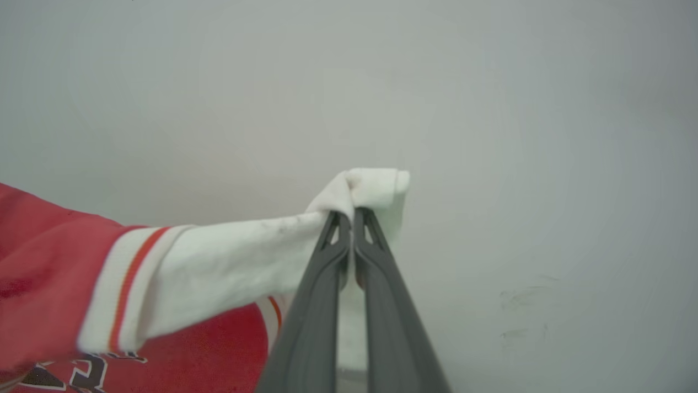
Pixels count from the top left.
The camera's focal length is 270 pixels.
In this image, the depth of the point at (611, 54) is roughly 27.5 cm.
The range from the camera to the point at (540, 380) is 55.9 cm.
Measured from the camera, the point at (321, 136) is 37.4 cm away.
A string stretched from the point at (637, 198) to the point at (154, 116) would measure 71.5 cm.
